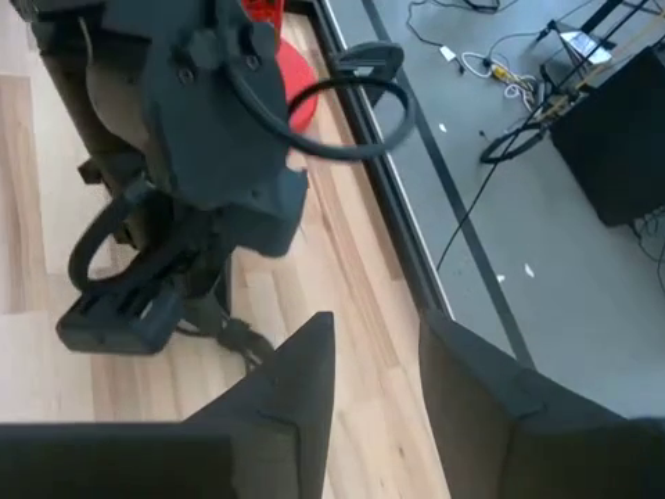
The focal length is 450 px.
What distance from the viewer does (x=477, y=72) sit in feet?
7.720

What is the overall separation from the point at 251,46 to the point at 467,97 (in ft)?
7.360

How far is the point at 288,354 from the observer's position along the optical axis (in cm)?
7.8

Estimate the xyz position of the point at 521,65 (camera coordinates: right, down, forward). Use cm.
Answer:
(109.8, -106.5, 257.8)

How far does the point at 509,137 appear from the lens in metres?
2.051

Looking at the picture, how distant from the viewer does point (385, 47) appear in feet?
1.675

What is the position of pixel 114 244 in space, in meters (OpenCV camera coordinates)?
(-0.163, -0.004, 0.336)

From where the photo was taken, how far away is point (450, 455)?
8.3cm

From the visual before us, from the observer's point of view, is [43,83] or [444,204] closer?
[43,83]

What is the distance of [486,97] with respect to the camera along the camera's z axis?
89.63 inches

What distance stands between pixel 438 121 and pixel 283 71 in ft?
5.582

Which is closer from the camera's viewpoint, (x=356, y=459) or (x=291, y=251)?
(x=356, y=459)

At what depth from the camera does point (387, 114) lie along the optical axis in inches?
74.51

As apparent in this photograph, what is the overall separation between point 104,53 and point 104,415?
0.221 m

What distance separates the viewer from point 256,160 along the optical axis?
0.662 feet

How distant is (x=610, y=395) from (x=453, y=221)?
897 mm

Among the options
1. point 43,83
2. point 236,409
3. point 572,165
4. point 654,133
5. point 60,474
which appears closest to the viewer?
point 60,474

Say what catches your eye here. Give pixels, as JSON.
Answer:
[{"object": "cable", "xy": [230, 333]}]
